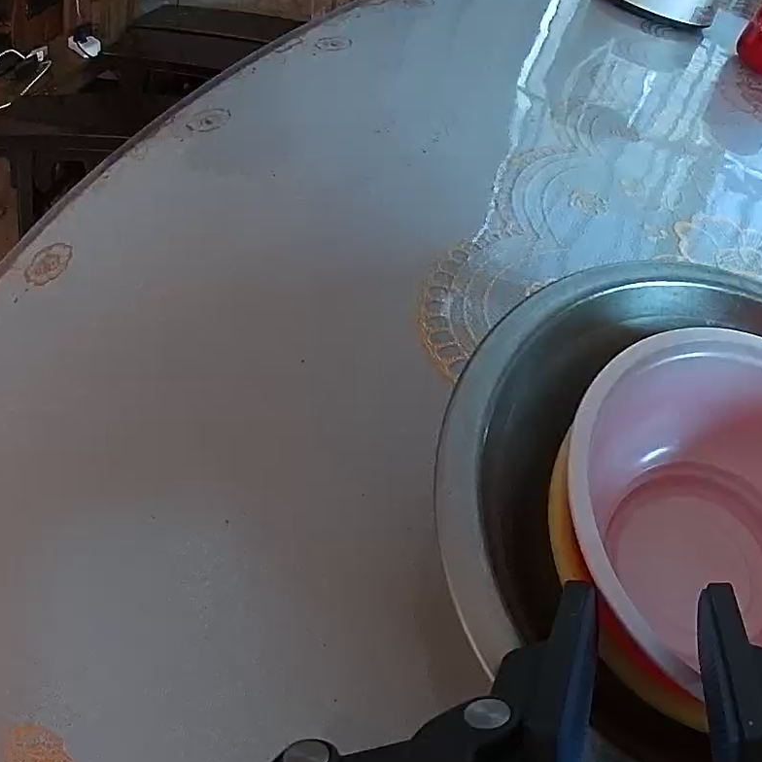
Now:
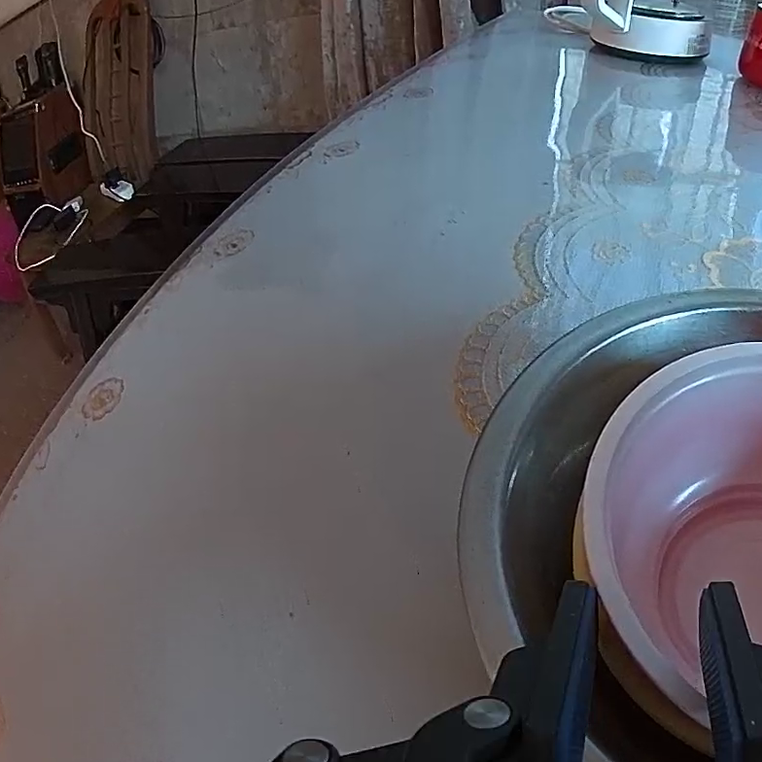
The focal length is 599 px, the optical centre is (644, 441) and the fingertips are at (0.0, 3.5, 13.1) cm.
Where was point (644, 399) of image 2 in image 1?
[626, 366]
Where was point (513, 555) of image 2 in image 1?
[487, 503]
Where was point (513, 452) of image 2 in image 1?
[493, 397]
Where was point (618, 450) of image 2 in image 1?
[599, 414]
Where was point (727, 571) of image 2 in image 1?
[672, 542]
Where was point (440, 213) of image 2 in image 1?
[424, 130]
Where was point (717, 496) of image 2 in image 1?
[666, 468]
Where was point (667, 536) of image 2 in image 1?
[616, 499]
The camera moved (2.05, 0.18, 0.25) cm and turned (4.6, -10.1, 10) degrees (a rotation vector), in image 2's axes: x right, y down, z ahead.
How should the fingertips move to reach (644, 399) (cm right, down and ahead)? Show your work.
In image 1: (626, 366)
Lens distortion: small
Without the rotation = (626, 366) rotated by (-4.6, 10.1, -10) degrees = (723, 409)
Shift in x = 723 − 644 = 79 px
Pixels from centre = 723 − 644 = 79 px
Depth = (focal length × move right − pixels from centre × move ahead) ÷ shift = (599 × 2.05 − 79 × 0.25) ÷ 79 = (1227.95 − 19.75) ÷ 79 = 1208.2 ÷ 79 = 15.3 cm
Right of the camera = (x − centre x) × depth ÷ focal length = (644 − 644) × 15.3 ÷ 599 = 0.0 cm
Down from the camera = (y − centre y) × depth ÷ focal length = (399 − 441) × 15.3 ÷ 599 = -1.1 cm
Offset = (right, down, depth) − fingertips = (0.0, -1.1, 15.3) − (0.0, 3.5, 13.1) = (0.0, -4.6, 2.2) cm
Would closing now pinch that exact spot? no
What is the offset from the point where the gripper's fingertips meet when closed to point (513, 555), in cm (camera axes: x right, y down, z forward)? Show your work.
In image 1: (487, 503)
Lens distortion: small
Without the rotation = (487, 503) rotated by (-4.6, 10.1, -10) degrees = (611, 567)
Shift in x = 611 − 513 = 98 px
Pixels from centre = 611 − 644 = -33 px
Depth = (focal length × move right − pixels from centre × move ahead) ÷ shift = (599 × 2.05 − (-33) × 0.25) ÷ 98 = (1227.95 − (-8.25)) ÷ 98 = 1236.2 ÷ 98 = 12.6 cm
Right of the camera = (x − centre x) × depth ÷ focal length = (513 − 644) × 12.6 ÷ 599 = -2.8 cm
Down from the camera = (y − centre y) × depth ÷ focal length = (555 − 441) × 12.6 ÷ 599 = 2.4 cm
Offset = (right, down, depth) − fingertips = (-2.8, 2.4, 12.6) − (0.0, 3.5, 13.1) = (-2.8, -1.1, -0.5) cm
Would closing now pinch that exact spot? maybe
